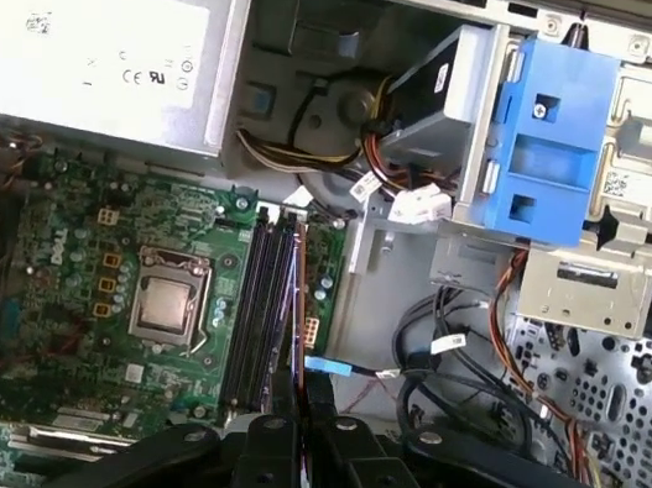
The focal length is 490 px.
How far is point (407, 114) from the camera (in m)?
0.27
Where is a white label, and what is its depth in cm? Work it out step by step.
Location: (368, 183)
Opposite edges: (353, 198), (376, 177)
Apparent size = sqrt((376 - 353)^2 + (198 - 177)^2) = 31 px
Real size ≈ 2.1 cm
Distance from the camera = focal length * real size / apparent size = 490 * 2.1 / 31 = 33.2 cm
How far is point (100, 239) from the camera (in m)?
0.35
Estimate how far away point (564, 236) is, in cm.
20.7
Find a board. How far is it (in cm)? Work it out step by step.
Location: (90, 360)
Opposite edges: (65, 428), (116, 169)
Apparent size = sqrt((116 - 65)^2 + (428 - 169)^2) = 264 px
Real size ≈ 17.5 cm
Distance from the camera = focal length * real size / apparent size = 490 * 17.5 / 264 = 32.5 cm
